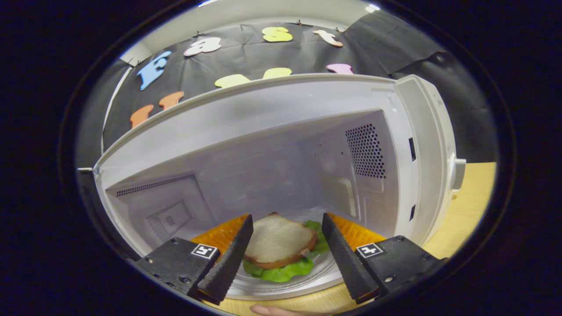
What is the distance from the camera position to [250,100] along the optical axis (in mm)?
67

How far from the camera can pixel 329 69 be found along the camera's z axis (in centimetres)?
55.6

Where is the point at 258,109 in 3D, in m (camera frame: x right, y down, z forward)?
(-0.013, -0.030, 0.068)

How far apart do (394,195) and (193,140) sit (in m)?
0.169

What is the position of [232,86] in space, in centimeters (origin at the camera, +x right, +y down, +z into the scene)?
(-2.7, -4.6, 6.2)

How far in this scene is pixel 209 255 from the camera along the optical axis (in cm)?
5.4

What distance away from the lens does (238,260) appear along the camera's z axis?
0.078m

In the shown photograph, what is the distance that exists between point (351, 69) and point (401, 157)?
0.809 meters

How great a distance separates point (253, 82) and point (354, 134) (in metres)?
0.122

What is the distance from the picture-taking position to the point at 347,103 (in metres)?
0.076

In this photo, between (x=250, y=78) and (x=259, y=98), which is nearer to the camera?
(x=259, y=98)

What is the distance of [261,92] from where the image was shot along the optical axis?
0.219 feet

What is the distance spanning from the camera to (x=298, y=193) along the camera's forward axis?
0.344 m

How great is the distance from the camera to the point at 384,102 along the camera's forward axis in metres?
0.082

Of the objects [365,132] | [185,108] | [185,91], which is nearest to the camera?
[185,108]

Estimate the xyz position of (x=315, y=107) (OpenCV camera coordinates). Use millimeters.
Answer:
(18, -34, 73)

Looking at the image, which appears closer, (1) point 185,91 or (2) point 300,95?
(2) point 300,95

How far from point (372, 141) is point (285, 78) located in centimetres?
10.4

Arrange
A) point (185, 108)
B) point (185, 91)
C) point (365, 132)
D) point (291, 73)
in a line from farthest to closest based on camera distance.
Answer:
point (291, 73) → point (185, 91) → point (365, 132) → point (185, 108)

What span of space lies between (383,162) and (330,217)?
0.080 metres

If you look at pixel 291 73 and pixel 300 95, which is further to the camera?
pixel 291 73

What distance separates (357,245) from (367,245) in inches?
0.39

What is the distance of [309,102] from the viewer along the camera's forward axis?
72mm
